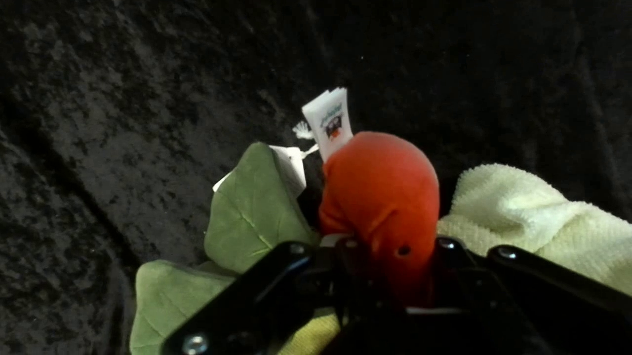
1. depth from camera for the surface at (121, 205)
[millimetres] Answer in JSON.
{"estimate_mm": 221}
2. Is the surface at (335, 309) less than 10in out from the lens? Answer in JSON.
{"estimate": true}
